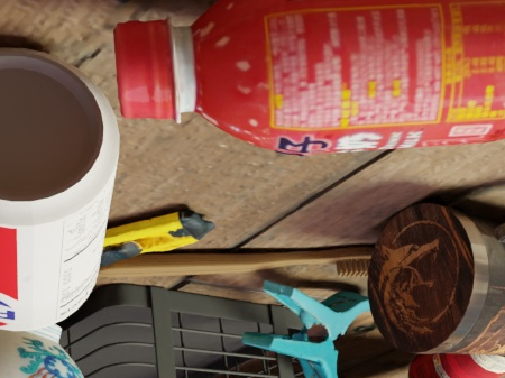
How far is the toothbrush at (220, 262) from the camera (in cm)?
58.4
